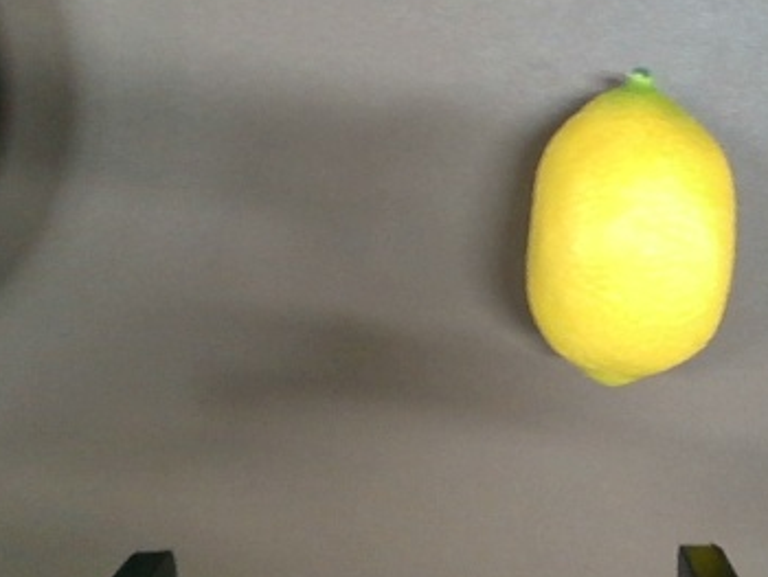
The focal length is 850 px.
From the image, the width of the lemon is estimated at 56 mm.
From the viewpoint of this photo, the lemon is 226 mm away.
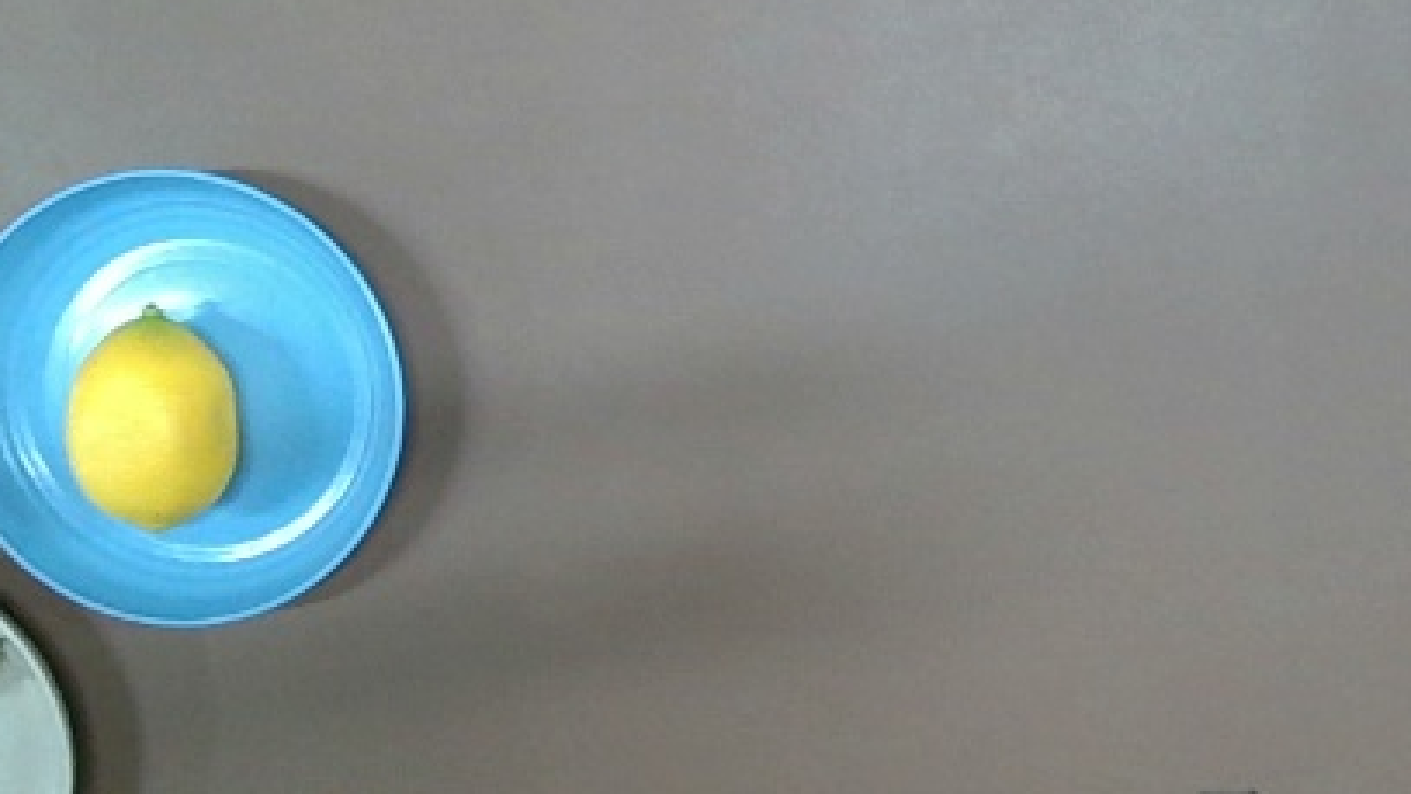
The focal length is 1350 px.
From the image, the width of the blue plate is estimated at 198 mm.
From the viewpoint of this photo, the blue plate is 584 mm away.
